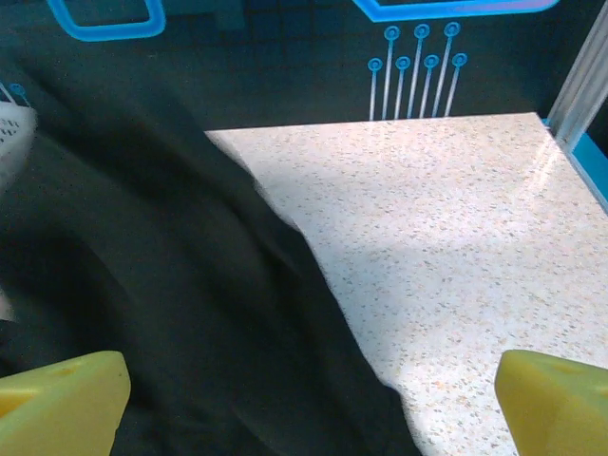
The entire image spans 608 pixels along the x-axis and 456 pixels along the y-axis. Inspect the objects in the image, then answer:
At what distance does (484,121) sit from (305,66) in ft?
0.88

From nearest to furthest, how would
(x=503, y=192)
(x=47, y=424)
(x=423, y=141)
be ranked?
(x=47, y=424)
(x=503, y=192)
(x=423, y=141)

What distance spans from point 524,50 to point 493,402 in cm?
42.9

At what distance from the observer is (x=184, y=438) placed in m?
0.26

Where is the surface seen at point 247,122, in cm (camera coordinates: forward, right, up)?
(55.5, -8.6, 16.4)

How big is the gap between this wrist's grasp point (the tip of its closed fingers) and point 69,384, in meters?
0.05

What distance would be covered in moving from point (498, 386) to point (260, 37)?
18.79 inches

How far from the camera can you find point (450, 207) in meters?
0.43

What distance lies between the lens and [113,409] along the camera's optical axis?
88 millimetres

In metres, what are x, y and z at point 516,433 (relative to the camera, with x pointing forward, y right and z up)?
(0.086, 0.050, -0.047)

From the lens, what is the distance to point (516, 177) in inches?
18.01

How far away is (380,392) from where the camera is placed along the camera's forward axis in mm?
280

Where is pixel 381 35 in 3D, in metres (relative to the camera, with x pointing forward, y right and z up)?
(0.461, 0.095, 0.245)

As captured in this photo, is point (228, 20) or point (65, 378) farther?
point (228, 20)

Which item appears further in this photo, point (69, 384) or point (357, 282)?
point (357, 282)

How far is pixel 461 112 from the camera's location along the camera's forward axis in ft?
1.77

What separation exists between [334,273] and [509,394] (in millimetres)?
298

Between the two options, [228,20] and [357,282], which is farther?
[228,20]

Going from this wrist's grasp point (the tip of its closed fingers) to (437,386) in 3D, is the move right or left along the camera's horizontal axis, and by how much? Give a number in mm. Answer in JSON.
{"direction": "right", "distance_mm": 108}

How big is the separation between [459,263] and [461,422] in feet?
0.51

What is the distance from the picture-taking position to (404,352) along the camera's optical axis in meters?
0.33

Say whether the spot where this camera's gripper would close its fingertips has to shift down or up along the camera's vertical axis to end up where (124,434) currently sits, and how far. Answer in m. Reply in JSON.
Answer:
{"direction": "down", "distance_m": 0.102}

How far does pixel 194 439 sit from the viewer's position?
10.17 inches

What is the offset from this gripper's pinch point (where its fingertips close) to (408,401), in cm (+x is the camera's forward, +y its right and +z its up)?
(20.9, 8.3, -10.4)

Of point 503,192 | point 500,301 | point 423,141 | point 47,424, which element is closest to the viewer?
point 47,424

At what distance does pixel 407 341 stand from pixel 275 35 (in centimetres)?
38.9

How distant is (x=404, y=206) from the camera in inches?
17.25
